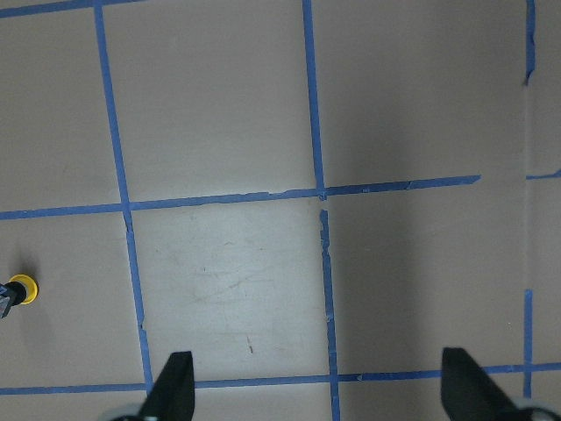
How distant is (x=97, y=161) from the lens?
0.495 m

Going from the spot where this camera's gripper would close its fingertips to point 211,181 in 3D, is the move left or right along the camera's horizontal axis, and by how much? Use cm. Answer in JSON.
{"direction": "left", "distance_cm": 10.0}

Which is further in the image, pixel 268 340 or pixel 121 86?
pixel 268 340

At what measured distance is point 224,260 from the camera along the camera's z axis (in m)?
0.506

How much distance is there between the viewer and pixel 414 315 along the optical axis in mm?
503

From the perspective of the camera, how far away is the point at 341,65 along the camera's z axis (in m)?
0.464

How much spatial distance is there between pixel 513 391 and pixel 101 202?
0.570 meters

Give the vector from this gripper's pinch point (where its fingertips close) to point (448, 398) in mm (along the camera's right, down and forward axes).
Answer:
(45, 7, -21)

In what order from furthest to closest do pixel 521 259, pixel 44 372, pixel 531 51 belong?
pixel 44 372, pixel 521 259, pixel 531 51

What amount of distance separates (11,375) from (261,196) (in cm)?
42.2

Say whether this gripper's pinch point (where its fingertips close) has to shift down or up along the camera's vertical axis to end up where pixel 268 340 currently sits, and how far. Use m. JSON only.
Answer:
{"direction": "down", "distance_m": 0.109}

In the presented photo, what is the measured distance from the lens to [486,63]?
1.494 feet

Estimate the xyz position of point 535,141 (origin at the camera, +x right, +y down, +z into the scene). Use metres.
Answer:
(0.288, -0.078, 0.465)

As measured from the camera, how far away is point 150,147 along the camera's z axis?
49.0 cm

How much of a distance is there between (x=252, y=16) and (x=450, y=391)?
43.9 centimetres

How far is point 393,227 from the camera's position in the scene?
1.602 feet

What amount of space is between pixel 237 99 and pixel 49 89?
22.7 cm

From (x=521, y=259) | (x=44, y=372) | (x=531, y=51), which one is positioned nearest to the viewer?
(x=531, y=51)

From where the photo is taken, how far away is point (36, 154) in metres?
0.498

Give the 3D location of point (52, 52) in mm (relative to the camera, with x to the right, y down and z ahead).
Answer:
(-275, -187, 479)

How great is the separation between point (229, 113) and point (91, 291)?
0.288 m

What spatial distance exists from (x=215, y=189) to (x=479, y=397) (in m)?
0.409

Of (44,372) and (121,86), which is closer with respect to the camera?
(121,86)

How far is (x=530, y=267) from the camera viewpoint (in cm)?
48.7

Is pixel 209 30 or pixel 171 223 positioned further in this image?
pixel 171 223

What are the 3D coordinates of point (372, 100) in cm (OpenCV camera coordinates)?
(10.1, -12.6, 46.8)

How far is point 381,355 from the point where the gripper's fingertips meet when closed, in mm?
390
